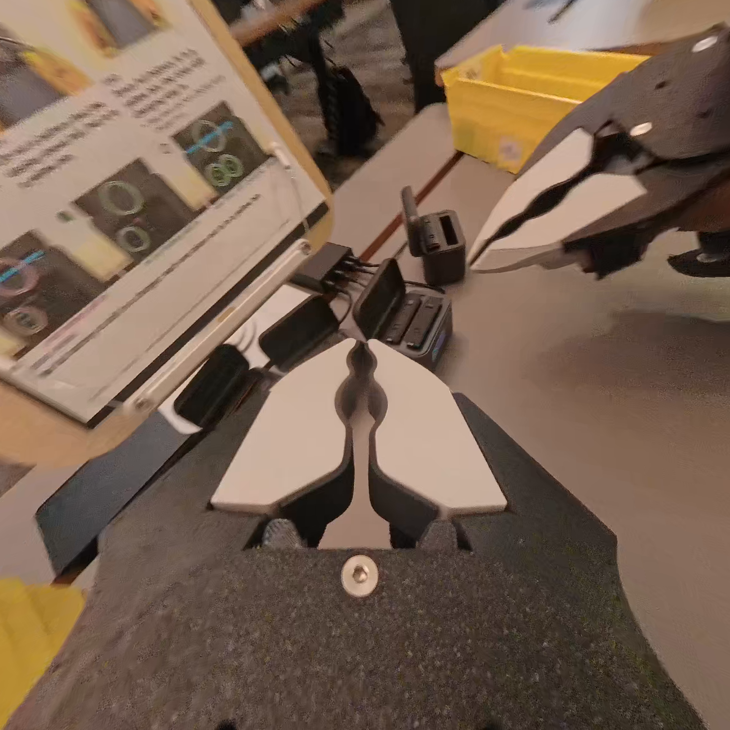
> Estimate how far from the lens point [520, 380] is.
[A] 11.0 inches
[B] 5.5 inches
[A]
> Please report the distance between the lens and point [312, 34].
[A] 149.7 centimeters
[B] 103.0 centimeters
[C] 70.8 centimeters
[A]
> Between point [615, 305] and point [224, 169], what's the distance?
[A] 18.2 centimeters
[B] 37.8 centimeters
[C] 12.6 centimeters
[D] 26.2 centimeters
[B]
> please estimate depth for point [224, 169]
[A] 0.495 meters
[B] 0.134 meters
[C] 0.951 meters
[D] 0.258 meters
[D]
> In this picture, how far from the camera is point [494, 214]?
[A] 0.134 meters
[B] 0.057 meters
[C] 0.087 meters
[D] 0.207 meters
[D]
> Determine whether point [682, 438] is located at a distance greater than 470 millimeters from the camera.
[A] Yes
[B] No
[B]
